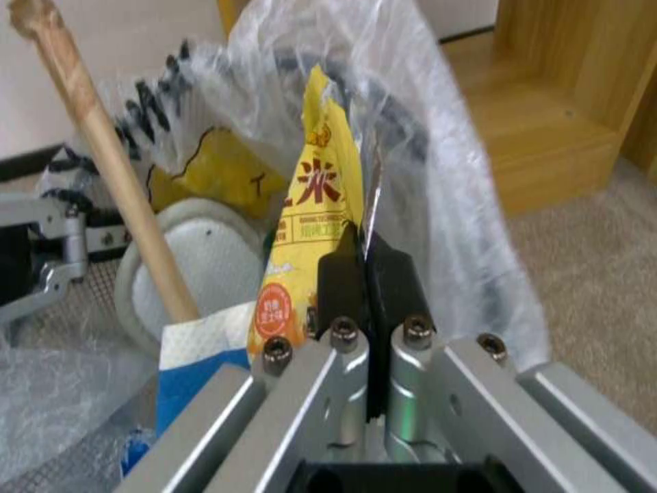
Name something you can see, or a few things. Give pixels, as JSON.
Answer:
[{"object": "yellow wrapper", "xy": [311, 226]}]

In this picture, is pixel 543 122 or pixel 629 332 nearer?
pixel 629 332

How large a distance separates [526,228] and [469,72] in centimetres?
32.3

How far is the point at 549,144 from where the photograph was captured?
22.36 inches

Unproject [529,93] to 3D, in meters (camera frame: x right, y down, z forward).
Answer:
(0.403, -0.228, 0.665)

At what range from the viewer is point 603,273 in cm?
49.9

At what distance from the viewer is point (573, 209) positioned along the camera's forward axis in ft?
1.862

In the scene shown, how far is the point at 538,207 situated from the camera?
578mm

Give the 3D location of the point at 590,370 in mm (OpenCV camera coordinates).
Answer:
(338, 123, 425)

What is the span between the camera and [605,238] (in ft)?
1.750

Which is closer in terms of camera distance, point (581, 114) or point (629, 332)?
point (629, 332)

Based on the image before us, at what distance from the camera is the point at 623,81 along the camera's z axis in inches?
21.09

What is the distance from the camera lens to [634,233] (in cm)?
53.3

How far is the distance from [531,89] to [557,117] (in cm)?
9.0

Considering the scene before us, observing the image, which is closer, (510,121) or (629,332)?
(629,332)

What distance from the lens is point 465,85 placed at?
2.316 feet

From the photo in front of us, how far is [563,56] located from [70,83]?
79.1cm

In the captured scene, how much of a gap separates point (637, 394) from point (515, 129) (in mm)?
359
